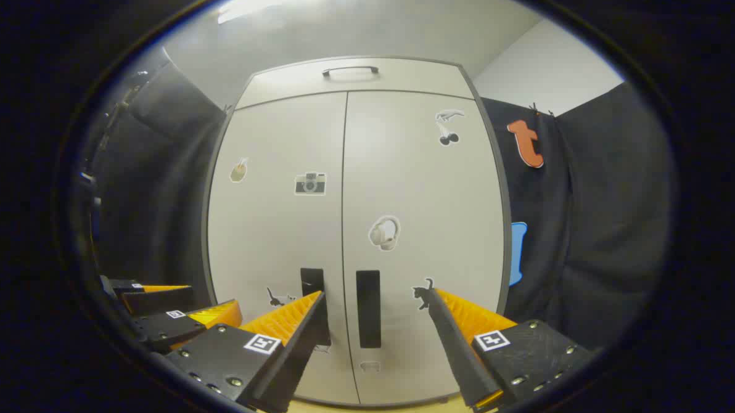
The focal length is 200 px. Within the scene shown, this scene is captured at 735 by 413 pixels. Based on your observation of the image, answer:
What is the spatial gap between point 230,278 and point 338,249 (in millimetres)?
179

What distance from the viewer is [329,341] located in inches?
7.80

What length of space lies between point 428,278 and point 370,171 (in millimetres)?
165

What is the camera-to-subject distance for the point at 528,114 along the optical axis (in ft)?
1.649

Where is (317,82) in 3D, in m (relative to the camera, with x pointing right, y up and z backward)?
(-0.092, 0.249, -0.274)

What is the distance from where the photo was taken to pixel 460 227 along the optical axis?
0.221 metres

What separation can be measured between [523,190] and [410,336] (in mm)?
592

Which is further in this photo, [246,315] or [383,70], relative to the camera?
[383,70]

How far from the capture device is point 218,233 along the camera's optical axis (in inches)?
9.02

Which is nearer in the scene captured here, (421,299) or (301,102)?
(421,299)

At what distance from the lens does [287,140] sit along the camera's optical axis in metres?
0.248

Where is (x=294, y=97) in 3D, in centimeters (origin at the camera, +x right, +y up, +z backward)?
(-12.6, 20.9, -26.7)

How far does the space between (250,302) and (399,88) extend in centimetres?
43.7

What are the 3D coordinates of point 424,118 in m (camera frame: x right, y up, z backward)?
(0.081, 0.147, -0.251)

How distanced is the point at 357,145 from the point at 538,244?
653 millimetres

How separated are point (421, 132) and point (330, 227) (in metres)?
0.188

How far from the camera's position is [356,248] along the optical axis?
8.69 inches

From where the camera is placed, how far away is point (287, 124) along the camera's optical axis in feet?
0.832

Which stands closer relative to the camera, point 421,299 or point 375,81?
point 421,299

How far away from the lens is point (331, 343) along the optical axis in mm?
198

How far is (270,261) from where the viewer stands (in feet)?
0.720
